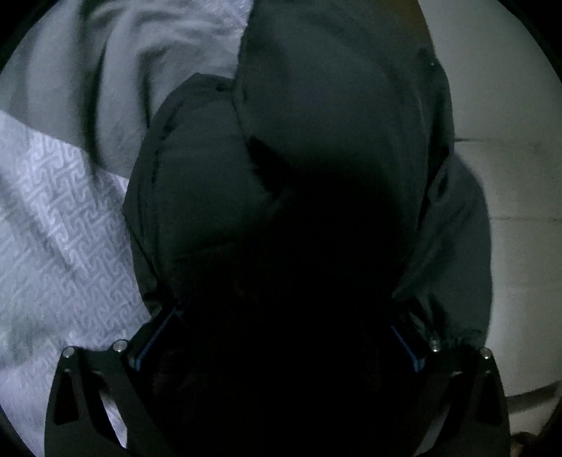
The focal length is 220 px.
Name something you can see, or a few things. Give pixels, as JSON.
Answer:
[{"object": "large black puffer jacket", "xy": [316, 141]}, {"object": "striped bed cover", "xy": [53, 228]}]

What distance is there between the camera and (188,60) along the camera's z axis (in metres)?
0.100

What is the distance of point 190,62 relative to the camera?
0.102 meters
